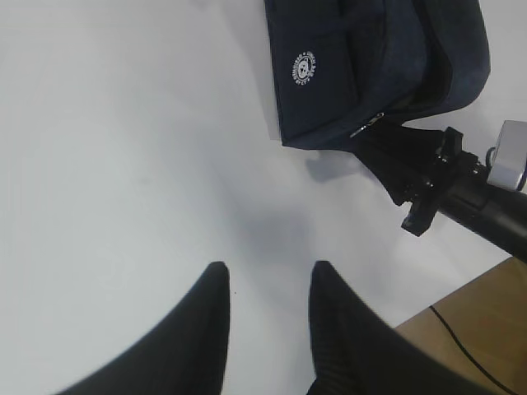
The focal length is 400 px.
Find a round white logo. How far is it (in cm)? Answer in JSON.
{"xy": [304, 66], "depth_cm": 38.6}
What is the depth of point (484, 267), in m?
0.526
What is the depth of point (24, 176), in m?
0.397
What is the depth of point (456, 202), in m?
0.311
